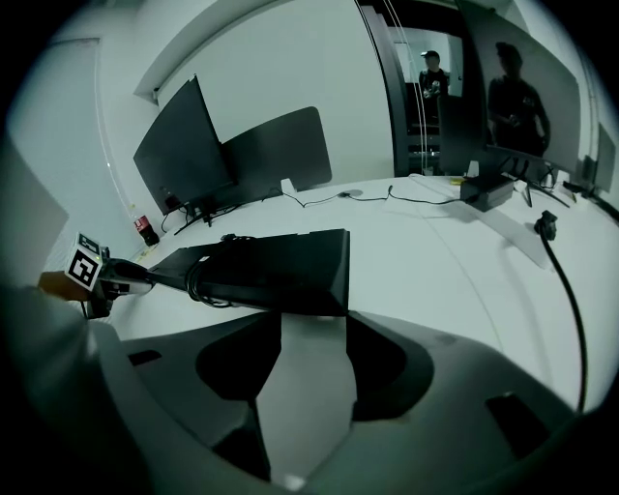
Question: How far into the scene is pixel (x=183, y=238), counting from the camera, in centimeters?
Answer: Estimated at 46.6 cm.

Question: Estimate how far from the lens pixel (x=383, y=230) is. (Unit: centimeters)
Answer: 20.8 cm or so.

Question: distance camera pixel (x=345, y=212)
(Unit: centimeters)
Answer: That's 28.7 cm.

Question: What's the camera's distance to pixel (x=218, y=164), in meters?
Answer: Looks like 0.373 m.

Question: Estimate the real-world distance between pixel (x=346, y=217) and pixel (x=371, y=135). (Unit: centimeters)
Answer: It's about 49.8 cm.

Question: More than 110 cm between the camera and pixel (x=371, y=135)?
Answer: No.

